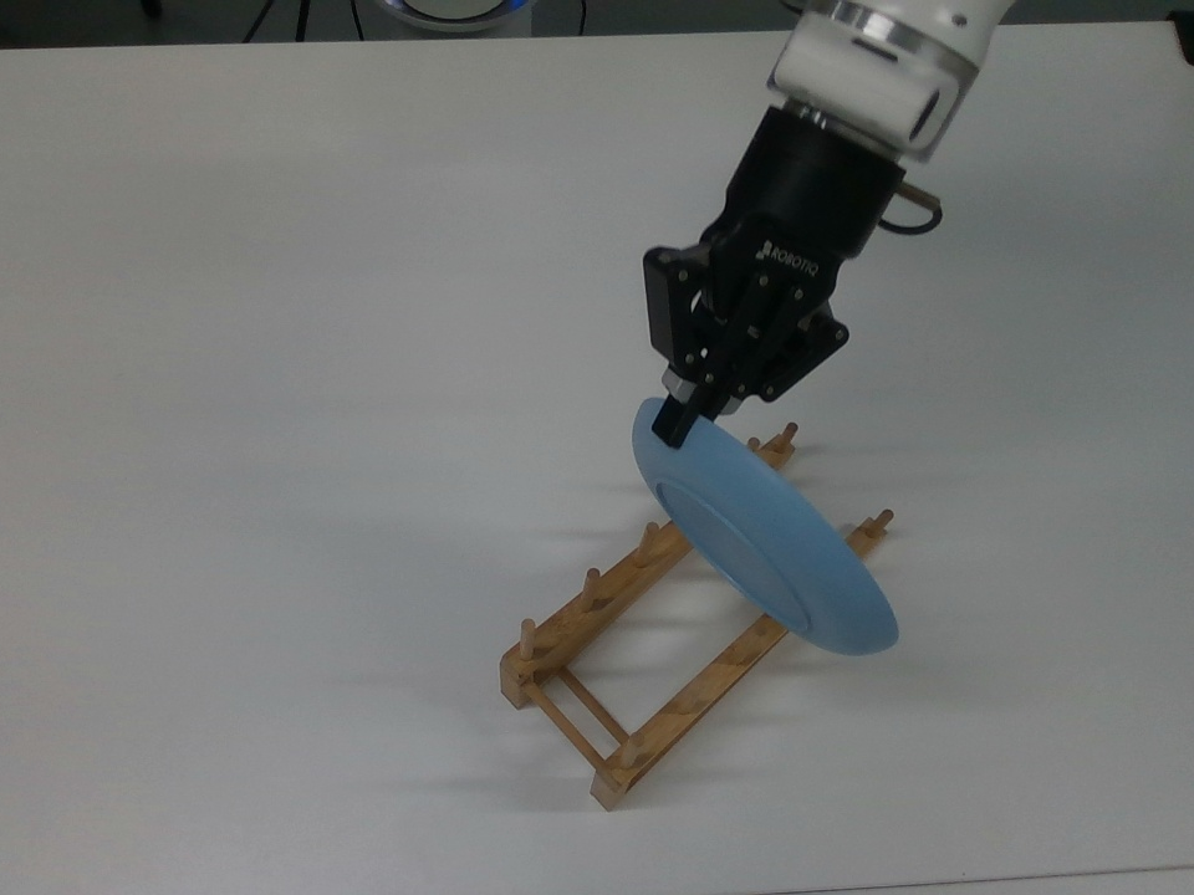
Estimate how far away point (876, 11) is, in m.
0.491
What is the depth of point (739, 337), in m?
0.558
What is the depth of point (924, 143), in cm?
51.6
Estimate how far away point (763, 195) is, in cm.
52.7
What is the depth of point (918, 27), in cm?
48.8
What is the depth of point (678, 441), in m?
0.582
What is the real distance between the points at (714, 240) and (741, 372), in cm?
7.3
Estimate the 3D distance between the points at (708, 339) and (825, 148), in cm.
11.6
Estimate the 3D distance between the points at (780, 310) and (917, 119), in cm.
12.2
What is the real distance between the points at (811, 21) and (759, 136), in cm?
7.8
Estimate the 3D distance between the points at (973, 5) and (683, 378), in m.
0.216
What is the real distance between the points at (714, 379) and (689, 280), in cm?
6.1
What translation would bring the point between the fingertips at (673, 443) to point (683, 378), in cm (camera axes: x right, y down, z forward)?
0.3, -3.3, -2.1
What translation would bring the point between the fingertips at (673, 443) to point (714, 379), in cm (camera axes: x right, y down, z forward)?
1.8, -3.3, -2.6
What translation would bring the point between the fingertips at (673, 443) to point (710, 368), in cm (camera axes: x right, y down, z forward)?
1.6, -3.8, -3.0
